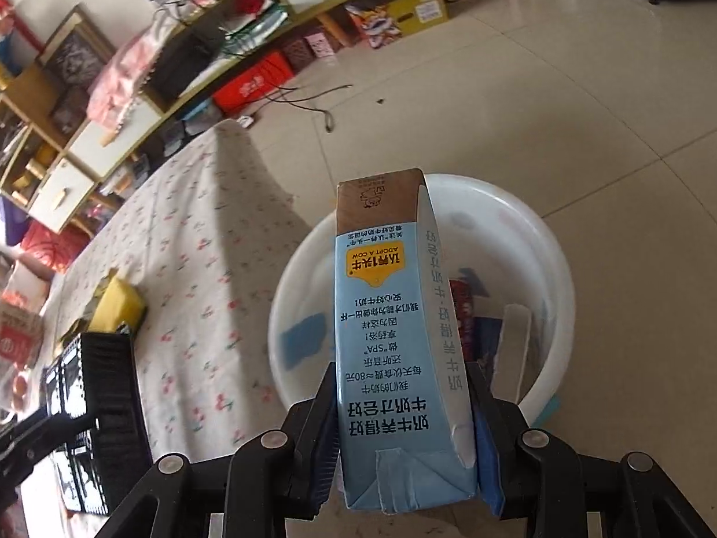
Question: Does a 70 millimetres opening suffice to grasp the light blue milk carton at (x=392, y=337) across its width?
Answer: yes

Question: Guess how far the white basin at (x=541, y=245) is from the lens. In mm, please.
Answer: 193 millimetres

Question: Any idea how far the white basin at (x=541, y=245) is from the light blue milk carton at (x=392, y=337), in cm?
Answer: 12.6 centimetres

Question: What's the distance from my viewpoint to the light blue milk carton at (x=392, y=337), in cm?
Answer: 10.5 centimetres

